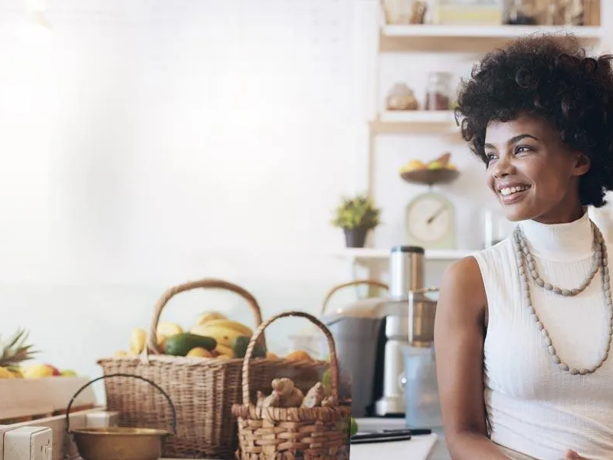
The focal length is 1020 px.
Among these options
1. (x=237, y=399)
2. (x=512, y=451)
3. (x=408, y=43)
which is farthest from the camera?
(x=408, y=43)

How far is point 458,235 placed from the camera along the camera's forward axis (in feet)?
11.9

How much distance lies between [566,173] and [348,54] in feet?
7.36

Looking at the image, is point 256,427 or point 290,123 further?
point 290,123

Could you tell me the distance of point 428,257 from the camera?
346 cm

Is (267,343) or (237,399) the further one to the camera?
(267,343)

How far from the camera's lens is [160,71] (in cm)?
377

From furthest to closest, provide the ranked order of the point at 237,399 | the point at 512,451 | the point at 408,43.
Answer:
the point at 408,43
the point at 237,399
the point at 512,451

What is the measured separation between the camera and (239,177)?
12.2 ft

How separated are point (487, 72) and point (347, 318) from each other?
1.19 metres

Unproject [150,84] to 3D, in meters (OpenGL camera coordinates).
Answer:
(-0.58, 0.54, -3.77)

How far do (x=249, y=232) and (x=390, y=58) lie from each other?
806 mm

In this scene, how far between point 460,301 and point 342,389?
35cm

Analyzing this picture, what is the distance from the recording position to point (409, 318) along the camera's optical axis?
7.86 ft

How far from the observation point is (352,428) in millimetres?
2048

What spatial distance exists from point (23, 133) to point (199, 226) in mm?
750

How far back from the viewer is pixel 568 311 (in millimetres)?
1526

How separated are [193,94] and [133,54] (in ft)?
0.88

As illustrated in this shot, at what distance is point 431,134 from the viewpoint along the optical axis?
3.65 m

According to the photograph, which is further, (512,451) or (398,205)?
(398,205)

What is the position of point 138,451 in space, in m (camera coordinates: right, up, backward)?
(-0.26, -0.34, -1.57)

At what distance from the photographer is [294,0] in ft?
12.4

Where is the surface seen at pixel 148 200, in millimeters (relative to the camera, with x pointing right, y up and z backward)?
(-580, 108, -3730)
